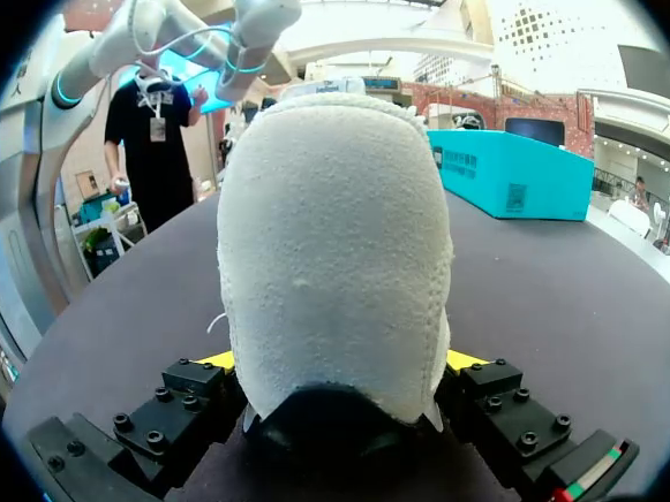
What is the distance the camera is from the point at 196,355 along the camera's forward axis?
133 mm

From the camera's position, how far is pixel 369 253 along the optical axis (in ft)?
0.18

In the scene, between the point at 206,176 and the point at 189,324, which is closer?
the point at 189,324

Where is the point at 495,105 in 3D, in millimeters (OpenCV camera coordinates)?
(3982, -3771, 4319)

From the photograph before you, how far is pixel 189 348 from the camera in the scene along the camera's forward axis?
0.14 m

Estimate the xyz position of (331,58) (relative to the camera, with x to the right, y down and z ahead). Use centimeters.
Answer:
(-16.2, -569.5, 548.1)

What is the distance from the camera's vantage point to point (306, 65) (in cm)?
563.2

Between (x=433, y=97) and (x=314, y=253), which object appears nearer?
(x=314, y=253)

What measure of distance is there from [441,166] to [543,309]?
1.493ft

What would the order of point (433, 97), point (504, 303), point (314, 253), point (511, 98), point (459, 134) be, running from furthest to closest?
point (433, 97) → point (511, 98) → point (459, 134) → point (504, 303) → point (314, 253)

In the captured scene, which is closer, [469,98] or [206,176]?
[206,176]

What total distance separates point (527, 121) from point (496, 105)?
905mm

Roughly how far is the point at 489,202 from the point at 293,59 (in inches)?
310.45

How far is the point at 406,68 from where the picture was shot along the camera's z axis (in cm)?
529.3

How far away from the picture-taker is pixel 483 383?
58 millimetres

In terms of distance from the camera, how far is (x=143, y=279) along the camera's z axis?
233mm

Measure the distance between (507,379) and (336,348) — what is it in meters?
0.06

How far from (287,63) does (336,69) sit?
1.48 m

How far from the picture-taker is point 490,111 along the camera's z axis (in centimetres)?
448.4

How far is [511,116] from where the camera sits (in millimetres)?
4162

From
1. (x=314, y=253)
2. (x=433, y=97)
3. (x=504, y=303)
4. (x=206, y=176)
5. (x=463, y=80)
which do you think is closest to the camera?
(x=314, y=253)

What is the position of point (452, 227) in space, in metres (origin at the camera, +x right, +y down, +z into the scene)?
(0.158, -0.033, 0.300)

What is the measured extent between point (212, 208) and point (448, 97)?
22.569ft
